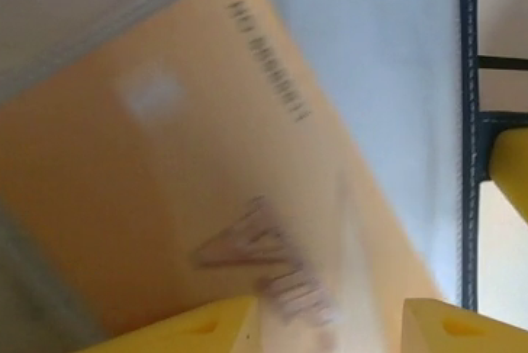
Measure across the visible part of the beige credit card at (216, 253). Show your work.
True size ≈ 5.2 cm
Edge pixels: (101, 323), (364, 166)
Size in pixels = √((364 − 101)² + (323 − 166)²) = 306 px
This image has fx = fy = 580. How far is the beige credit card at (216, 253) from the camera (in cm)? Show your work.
Depth = focal length × true size / size in pixels = 580 × 5.2 / 306 = 9.9 cm
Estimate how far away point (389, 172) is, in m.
0.140
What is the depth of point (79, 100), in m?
0.084
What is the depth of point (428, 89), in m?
0.149
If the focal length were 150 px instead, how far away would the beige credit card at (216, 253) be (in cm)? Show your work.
Depth = focal length × true size / size in pixels = 150 × 5.2 / 306 = 2.5 cm
